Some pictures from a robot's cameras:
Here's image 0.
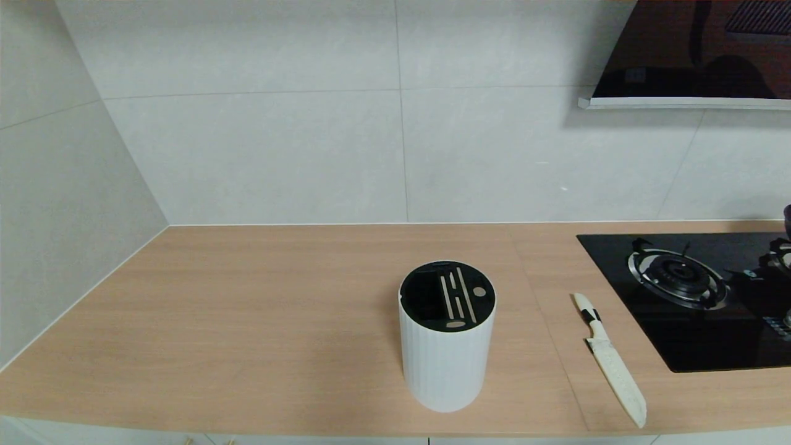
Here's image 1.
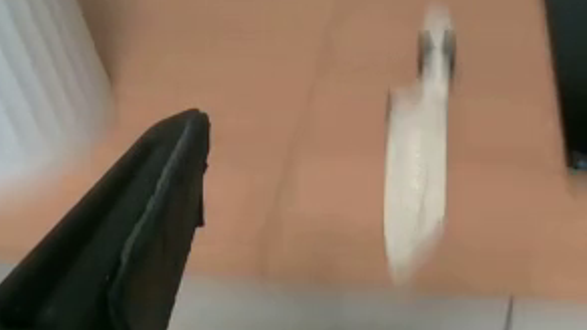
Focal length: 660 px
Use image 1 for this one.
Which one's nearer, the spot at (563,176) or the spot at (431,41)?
spot at (563,176)
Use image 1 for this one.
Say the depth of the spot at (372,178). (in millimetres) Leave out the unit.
455
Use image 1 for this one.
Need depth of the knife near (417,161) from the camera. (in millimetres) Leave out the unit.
446
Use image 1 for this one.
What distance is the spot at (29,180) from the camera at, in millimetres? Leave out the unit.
486
